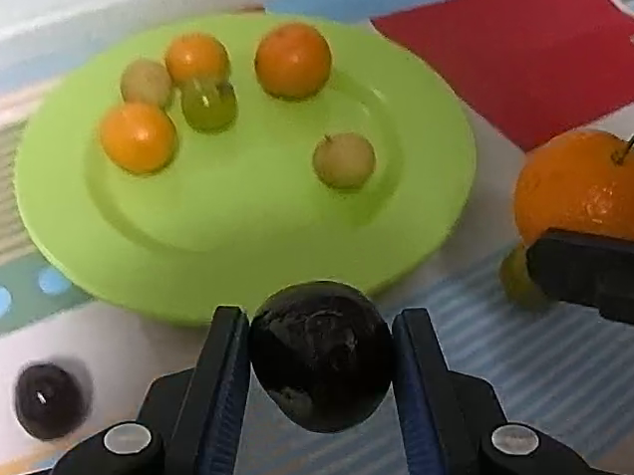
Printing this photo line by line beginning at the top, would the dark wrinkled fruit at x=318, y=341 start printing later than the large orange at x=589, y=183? yes
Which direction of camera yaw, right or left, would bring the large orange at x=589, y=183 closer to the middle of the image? right
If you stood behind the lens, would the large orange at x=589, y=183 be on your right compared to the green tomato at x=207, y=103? yes
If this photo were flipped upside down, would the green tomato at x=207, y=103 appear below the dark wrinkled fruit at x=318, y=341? yes
